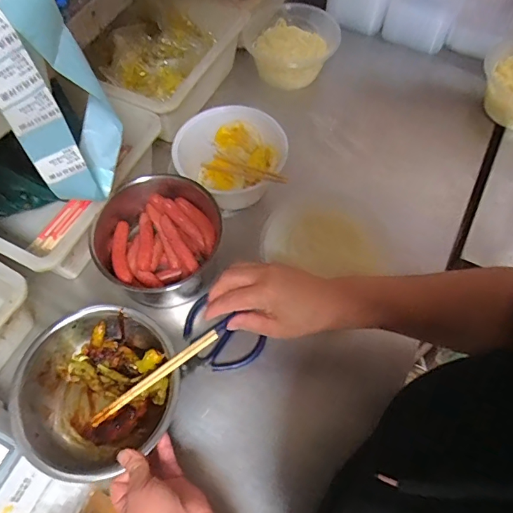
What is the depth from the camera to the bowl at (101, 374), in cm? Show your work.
Opposite edges: (95, 305), (94, 482)
Physical size across the view ~ 20.7 cm
Size in pixels = sqrt((95 - 94)**2 + (482 - 305)**2) = 177 px
Focal length ~ 440 px
Depth = focal length * physical size / size in pixels = 440 * 20.7 / 177 = 51.5 cm
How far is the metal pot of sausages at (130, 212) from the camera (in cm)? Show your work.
Opposite edges: (155, 174), (155, 308)
Physical size across the view ~ 18.5 cm
Size in pixels = 308 - 174 = 134 px
Depth = focal length * physical size / size in pixels = 440 * 18.5 / 134 = 60.7 cm
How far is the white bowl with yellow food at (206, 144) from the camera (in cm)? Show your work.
Opposite edges: (182, 125), (265, 192)
Physical size across the view ~ 16.5 cm
Size in pixels = sqrt((265 - 182)**2 + (192 - 125)**2) = 107 px
Depth = focal length * physical size / size in pixels = 440 * 16.5 / 107 = 67.9 cm
